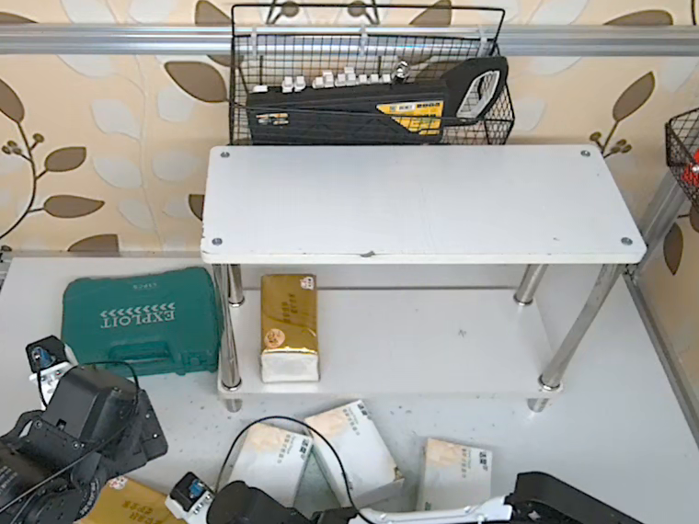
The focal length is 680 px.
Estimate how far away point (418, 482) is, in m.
0.935
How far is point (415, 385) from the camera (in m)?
0.982
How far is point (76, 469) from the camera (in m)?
0.516
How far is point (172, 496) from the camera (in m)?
0.774
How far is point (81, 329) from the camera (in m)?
1.065
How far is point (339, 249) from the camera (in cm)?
75.5
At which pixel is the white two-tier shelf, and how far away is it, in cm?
(436, 272), 123.3 cm
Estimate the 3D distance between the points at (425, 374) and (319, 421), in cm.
17.4
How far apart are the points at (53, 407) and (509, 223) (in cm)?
54.4
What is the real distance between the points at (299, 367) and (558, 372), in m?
0.365
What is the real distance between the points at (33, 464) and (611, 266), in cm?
66.0
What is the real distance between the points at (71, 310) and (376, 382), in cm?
49.9
